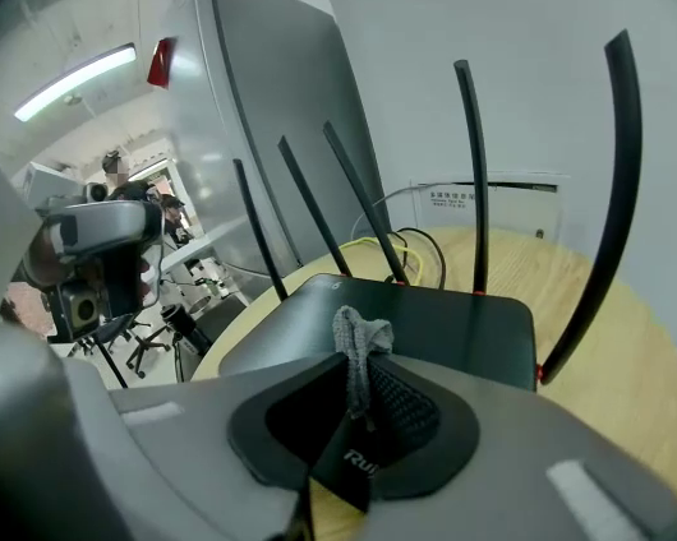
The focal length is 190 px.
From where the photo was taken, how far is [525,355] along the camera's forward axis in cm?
8.6

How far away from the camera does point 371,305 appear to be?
0.592 ft

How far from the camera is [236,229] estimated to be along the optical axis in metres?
0.473

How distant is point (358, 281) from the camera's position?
0.221 m

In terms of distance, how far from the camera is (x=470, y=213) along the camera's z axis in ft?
1.080

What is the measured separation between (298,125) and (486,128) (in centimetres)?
42.3

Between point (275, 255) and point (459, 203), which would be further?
point (275, 255)

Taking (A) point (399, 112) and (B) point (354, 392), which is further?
(A) point (399, 112)

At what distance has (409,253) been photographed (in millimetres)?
305

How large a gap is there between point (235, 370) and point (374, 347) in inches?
5.45

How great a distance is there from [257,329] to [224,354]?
0.342ft

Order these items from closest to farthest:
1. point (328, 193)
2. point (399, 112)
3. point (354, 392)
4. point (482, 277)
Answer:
point (354, 392) < point (482, 277) < point (399, 112) < point (328, 193)

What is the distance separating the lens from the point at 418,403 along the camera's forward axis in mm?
61

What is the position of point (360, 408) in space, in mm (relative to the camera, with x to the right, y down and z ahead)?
(11, 81, 98)

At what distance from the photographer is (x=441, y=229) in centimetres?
35.4

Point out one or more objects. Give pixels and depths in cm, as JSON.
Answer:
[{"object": "grey knitted cloth", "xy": [357, 340], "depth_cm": 10.7}]

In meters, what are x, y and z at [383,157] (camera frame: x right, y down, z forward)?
(0.110, -0.288, 0.433)

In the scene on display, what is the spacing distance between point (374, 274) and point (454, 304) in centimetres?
16.1
